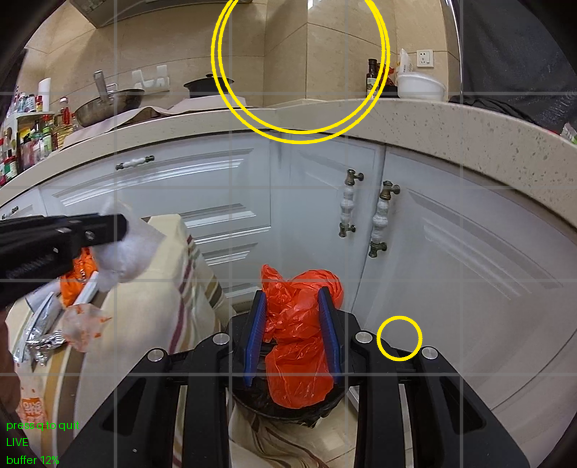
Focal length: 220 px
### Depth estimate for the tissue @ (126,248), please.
4.2 inches

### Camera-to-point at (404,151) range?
9.7 inches

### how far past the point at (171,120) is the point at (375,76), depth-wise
4.9 inches

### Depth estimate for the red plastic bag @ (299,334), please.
4.5 inches

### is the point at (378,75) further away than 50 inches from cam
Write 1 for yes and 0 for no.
0

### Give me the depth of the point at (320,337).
4.6 inches

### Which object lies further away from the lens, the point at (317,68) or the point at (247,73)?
the point at (247,73)

